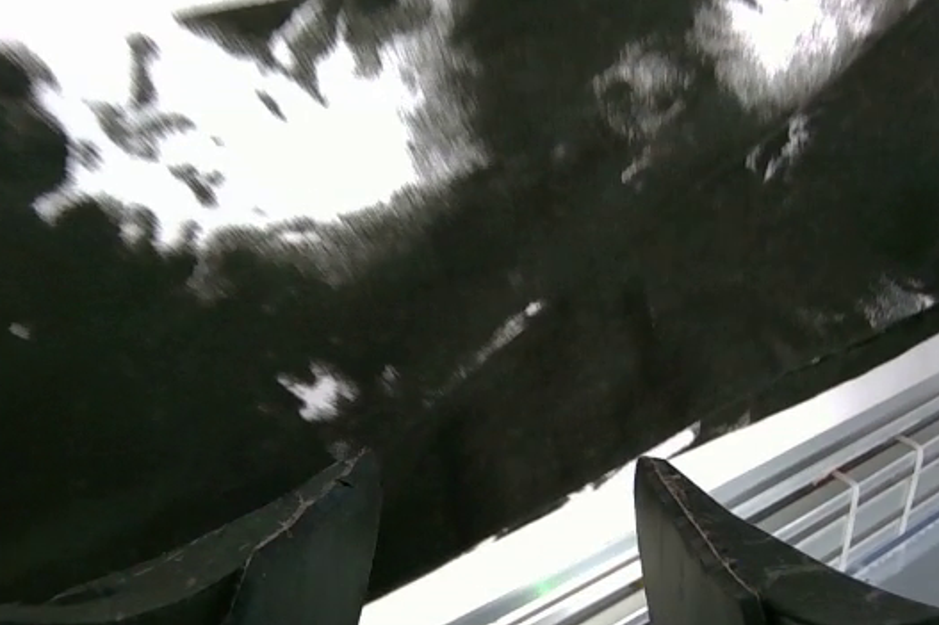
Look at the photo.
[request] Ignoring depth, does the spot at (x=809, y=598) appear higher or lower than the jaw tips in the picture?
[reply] lower
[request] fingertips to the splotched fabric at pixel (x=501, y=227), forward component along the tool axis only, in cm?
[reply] approximately 6.5 centimeters
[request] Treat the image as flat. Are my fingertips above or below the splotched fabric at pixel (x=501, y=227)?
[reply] below
